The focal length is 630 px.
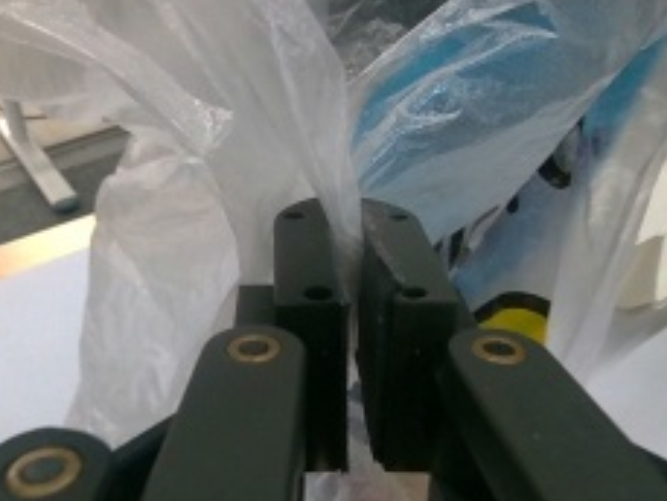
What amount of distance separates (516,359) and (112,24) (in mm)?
99

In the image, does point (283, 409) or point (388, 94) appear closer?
point (283, 409)

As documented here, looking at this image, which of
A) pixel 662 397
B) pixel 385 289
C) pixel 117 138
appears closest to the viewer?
pixel 385 289

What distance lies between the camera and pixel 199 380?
6.8 cm

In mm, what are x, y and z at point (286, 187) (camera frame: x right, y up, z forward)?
(-9, 12, 117)

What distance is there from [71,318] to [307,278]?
385mm

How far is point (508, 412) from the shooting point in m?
0.065

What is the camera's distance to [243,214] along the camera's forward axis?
0.395 ft

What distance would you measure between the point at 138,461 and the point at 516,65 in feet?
0.339

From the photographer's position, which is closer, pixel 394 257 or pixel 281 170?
pixel 394 257

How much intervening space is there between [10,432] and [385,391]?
344 millimetres

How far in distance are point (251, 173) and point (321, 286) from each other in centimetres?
4.0

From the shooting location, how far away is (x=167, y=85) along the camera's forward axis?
0.122 metres

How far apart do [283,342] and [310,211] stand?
38 mm

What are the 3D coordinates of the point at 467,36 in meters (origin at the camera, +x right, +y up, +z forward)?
(0.026, 0.042, 0.127)

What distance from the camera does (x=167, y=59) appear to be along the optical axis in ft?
0.397

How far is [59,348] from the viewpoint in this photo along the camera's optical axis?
406 millimetres

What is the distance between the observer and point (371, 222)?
0.339 ft

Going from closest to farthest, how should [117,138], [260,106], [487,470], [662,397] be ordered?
[487,470]
[260,106]
[662,397]
[117,138]

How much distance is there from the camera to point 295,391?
0.222 feet

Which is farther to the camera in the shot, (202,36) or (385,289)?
(202,36)

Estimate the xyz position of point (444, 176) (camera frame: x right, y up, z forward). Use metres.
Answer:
(0.022, 0.015, 0.132)

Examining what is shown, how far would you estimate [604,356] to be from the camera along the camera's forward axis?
1.444 feet
